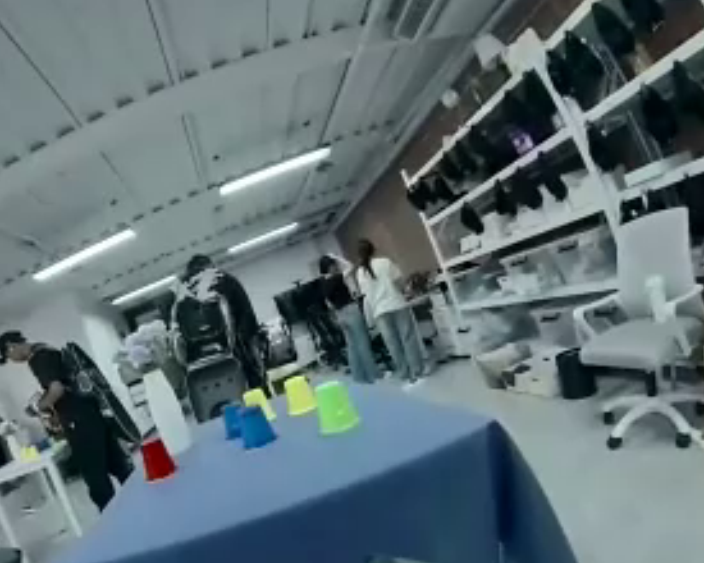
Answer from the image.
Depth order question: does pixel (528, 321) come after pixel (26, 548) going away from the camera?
yes
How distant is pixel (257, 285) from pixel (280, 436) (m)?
4.62 meters
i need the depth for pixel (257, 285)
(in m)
5.19 meters
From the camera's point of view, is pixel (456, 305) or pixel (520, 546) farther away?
pixel (456, 305)
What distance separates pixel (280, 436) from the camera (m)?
0.71 meters
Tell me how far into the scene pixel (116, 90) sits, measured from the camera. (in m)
2.28 meters
